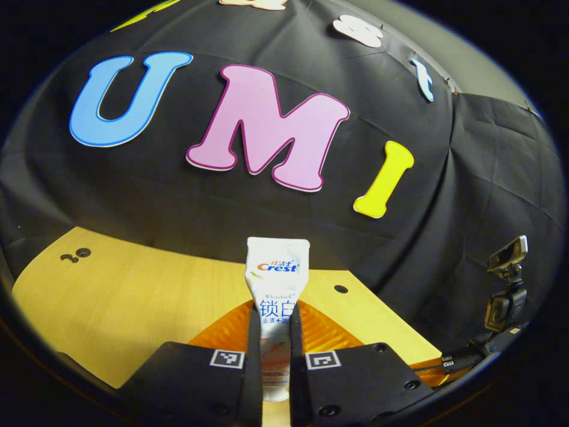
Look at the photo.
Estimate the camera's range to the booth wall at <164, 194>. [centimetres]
42.3 cm
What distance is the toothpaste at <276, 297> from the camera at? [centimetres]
12.3 cm
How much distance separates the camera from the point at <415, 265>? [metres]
0.681 m
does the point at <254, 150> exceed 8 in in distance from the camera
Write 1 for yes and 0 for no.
1
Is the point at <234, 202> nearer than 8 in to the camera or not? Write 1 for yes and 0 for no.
0
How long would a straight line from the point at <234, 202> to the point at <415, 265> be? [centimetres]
79.0 cm
